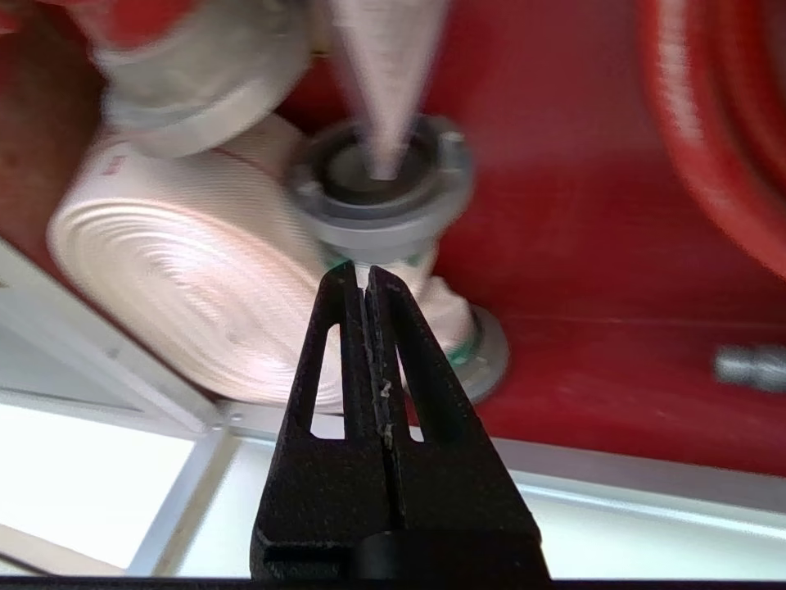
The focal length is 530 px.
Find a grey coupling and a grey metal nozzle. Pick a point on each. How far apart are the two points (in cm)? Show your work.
Grey coupling: at (380, 197), depth ≈ 30.3 cm
Grey metal nozzle: at (773, 369), depth ≈ 35.2 cm
Difference in the image plane ≈ 29.1 cm
Depth difference = 35.2 - 30.3 = 4.9 cm
Straight-line distance = √(difference in the image plane² + depth difference²) = √(29.1² + 4.9²) = 29.5 cm
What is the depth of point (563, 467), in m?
0.376
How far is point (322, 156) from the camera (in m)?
0.333
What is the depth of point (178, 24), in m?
0.205
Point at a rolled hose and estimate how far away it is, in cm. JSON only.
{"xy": [184, 279], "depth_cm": 34.3}
